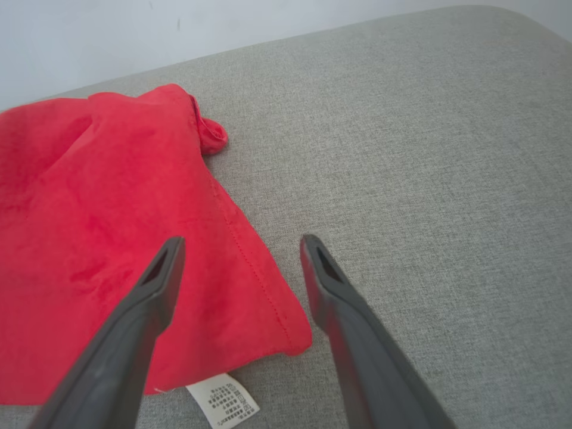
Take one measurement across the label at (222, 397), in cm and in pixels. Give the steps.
True size ≈ 2.2 cm
Edge pixels: (202, 411), (242, 385)
Apparent size = √((242 - 202)² + (411 - 385)²) = 48 px
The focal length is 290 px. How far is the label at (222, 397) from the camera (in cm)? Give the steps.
Distance = focal length · true size / apparent size = 290 · 2.2 / 48 = 13.3 cm
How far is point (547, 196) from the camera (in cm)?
16.0
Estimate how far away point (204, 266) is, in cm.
14.3
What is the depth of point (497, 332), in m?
0.127
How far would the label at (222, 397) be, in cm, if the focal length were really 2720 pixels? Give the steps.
Distance = focal length · true size / apparent size = 2720 · 2.2 / 48 = 124.7 cm
